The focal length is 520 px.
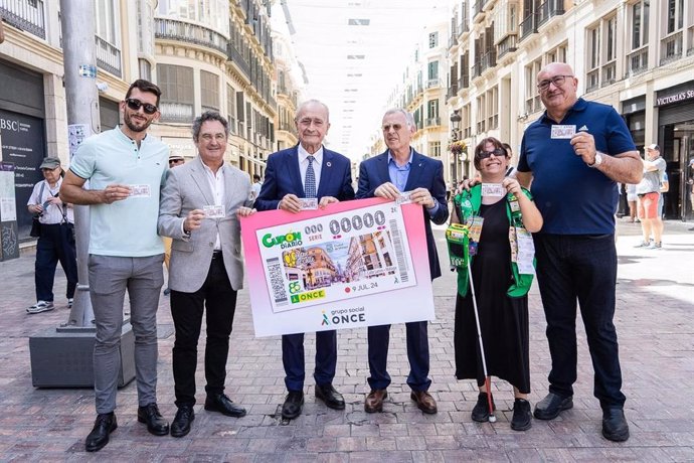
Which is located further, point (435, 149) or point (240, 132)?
point (435, 149)

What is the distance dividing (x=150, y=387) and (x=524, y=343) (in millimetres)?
2587

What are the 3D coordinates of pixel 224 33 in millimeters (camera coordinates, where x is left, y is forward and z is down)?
(6831, 28906, -11047)

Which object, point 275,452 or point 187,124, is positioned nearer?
point 275,452

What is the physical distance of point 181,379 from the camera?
3.56 m

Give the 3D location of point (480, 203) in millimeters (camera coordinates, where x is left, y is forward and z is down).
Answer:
(-912, 3539, -189)

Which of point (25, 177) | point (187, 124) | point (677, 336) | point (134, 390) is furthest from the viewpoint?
point (187, 124)

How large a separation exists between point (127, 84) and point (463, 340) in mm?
16793

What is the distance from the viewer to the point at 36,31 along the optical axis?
1286 cm

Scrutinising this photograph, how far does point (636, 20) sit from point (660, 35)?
6.37 feet

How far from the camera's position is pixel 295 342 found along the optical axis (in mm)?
3818

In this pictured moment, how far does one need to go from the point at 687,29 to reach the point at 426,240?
16076mm

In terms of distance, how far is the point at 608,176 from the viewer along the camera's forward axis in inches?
131

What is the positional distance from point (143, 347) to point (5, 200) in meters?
9.71

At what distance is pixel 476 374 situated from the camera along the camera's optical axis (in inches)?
144

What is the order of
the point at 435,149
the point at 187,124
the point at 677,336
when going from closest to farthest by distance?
1. the point at 677,336
2. the point at 187,124
3. the point at 435,149

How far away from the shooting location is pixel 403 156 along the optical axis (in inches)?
148

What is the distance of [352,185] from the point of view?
156 inches

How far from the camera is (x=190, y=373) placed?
3.60m

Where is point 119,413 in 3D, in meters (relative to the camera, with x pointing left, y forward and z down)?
(1.67, 3.80, 1.33)

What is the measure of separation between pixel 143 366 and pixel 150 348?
133 millimetres

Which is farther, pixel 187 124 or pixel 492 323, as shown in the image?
pixel 187 124

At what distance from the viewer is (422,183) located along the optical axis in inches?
145
